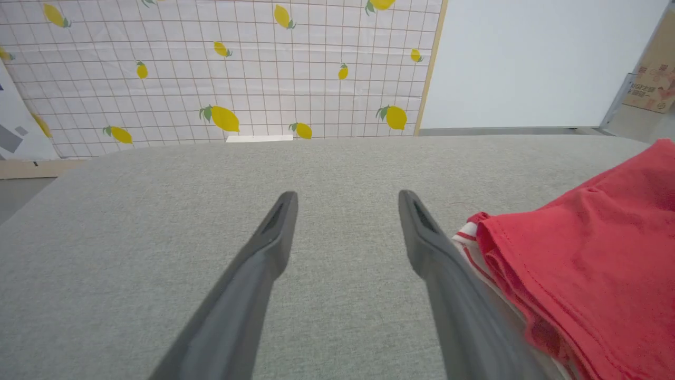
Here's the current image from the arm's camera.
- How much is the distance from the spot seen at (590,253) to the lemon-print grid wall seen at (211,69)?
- around 89.6 cm
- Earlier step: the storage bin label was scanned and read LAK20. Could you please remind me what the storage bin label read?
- It read LAK20.
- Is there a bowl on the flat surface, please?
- No, there is no bowl on the surface.
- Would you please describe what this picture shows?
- Two dark gripper fingers reach over a grey surface with a crumpled red fabric on the right, in front of a lemon-patterned grid backdrop and a plain white panel.
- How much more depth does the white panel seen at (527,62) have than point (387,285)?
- around 87.1 cm
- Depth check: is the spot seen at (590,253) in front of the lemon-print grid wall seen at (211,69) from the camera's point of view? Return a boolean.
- true
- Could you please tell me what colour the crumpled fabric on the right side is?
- The crumpled fabric on the right is red.
